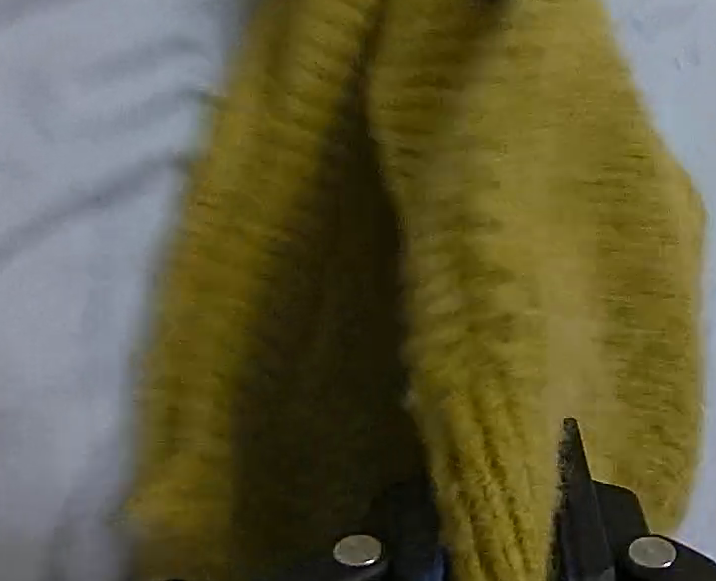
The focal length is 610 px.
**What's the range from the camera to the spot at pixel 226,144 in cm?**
16.5 centimetres

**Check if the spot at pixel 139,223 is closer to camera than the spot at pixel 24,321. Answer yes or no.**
no

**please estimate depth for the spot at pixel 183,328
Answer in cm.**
15.4 centimetres

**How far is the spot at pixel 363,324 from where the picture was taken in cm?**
15.6 centimetres

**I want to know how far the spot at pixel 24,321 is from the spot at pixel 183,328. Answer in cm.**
4.4 centimetres

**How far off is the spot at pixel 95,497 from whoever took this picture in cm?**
14.2 centimetres

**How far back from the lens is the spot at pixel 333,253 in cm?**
16.2 centimetres

